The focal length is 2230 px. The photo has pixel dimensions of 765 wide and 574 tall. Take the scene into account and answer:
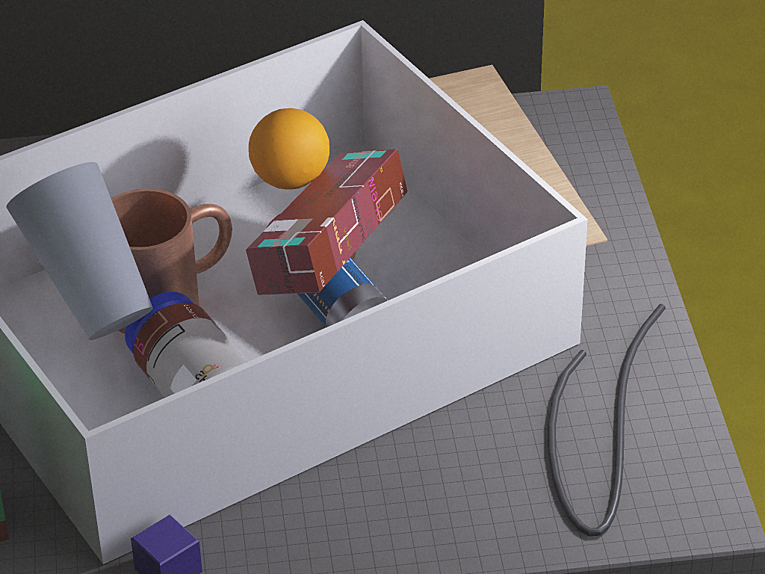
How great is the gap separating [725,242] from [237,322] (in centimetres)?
158.5

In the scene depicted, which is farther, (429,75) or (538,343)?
(429,75)

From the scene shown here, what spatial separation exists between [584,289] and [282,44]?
63.7cm

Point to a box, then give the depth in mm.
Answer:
(326, 223), 1584 mm

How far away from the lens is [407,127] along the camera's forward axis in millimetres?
1771

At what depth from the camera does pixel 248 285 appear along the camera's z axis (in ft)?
5.64

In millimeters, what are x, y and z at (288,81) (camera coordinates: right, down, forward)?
(-74, -162, 1766)

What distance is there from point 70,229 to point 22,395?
0.408 feet

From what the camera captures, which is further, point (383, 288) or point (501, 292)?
point (383, 288)

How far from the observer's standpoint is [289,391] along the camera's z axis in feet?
4.97

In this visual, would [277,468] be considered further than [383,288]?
No

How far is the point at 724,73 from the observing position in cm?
345.7

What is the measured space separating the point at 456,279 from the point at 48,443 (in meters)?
0.30

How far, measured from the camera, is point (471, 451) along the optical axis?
1.59 metres

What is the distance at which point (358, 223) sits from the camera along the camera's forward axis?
1.63 m

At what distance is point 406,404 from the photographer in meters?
1.59

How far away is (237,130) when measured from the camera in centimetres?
176.5

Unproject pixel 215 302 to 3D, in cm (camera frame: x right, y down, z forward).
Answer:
(-12.8, 1.2, 170.3)
